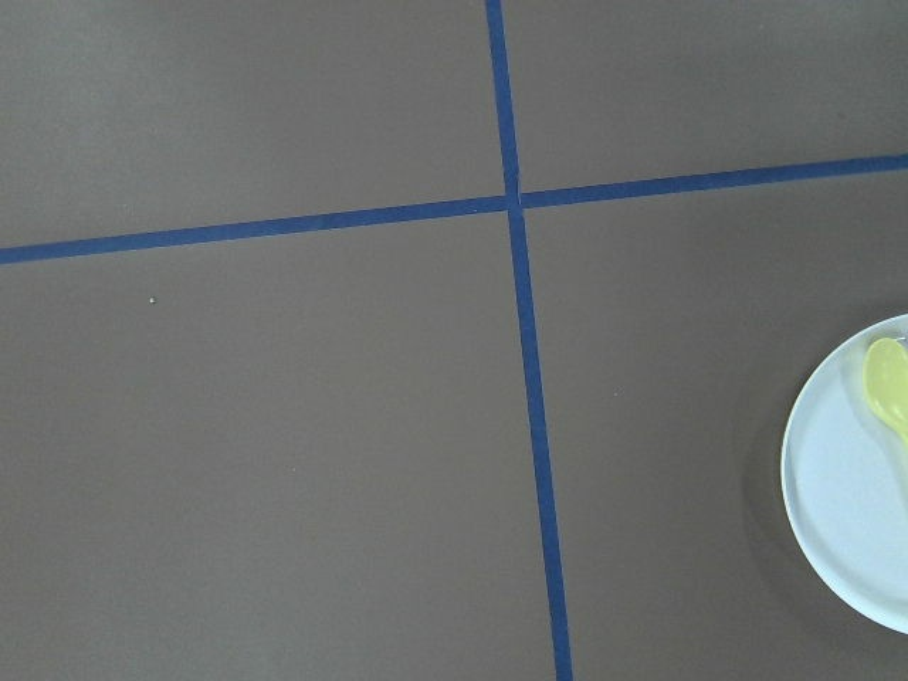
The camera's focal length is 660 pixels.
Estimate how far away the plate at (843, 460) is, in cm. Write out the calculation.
True size ~ 14.9 cm
Edge pixels: (844, 344), (844, 599)
Size in pixels = 599 - 344 = 255 px
Depth = focal length * true size / size in pixels = 660 * 14.9 / 255 = 38.6 cm
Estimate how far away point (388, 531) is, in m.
0.40
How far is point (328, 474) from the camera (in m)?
0.40
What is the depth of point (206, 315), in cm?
40.9
